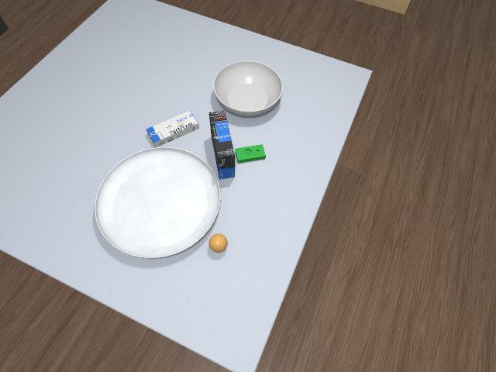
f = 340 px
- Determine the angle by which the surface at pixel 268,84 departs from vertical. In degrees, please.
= 45
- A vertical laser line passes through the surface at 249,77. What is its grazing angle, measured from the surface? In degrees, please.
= 46
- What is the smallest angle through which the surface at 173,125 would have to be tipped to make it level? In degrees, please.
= 0
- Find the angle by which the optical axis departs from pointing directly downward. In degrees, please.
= 29
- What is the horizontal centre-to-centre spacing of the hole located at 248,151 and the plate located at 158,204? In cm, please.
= 23
